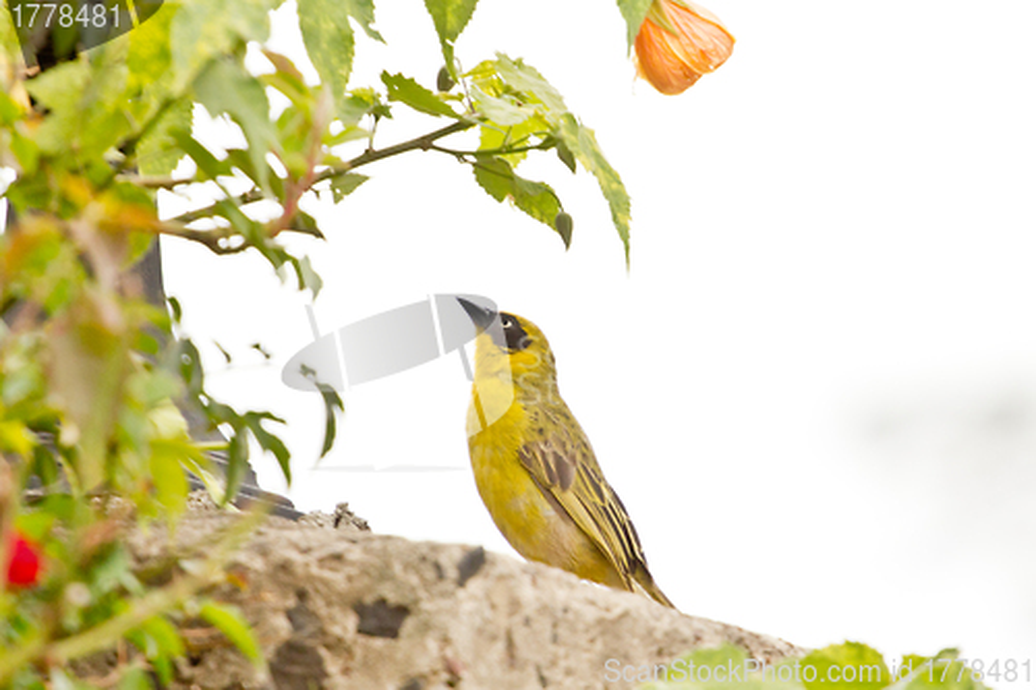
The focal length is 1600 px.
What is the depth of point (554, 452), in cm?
72.5
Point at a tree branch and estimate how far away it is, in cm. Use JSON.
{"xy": [342, 168], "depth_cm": 52.2}
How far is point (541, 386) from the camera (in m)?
0.779
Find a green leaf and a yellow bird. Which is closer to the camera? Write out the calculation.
Green leaf: at (599, 173), depth ~ 54.5 cm
Yellow bird: at (545, 461), depth ~ 71.9 cm
Compare the depths: 54.5 < 71.9
Closer: green leaf
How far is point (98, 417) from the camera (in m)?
0.376
